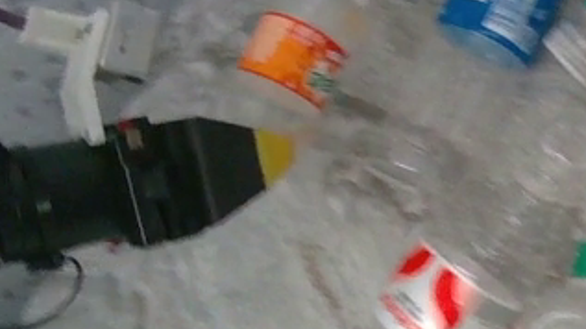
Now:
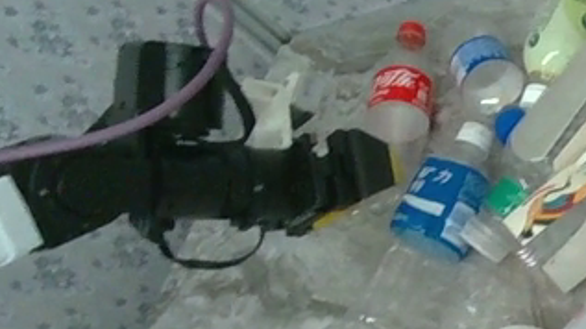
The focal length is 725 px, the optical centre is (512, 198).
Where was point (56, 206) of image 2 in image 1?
moved
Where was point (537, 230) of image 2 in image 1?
out of view
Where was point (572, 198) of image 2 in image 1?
out of view
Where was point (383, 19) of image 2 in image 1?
out of view
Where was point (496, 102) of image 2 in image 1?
out of view
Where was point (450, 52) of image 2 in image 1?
out of view
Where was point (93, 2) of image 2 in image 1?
out of view
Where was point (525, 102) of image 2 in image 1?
out of view
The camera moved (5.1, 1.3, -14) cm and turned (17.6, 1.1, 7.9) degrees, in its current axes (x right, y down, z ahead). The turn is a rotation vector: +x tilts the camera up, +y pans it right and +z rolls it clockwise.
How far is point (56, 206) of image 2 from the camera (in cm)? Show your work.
Same point in image 1: it moved, so can't triangulate
Estimated depth ~ 43.4 cm
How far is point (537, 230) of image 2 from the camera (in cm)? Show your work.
Same point in image 1: out of view, so can't triangulate
Estimated depth ~ 48.6 cm
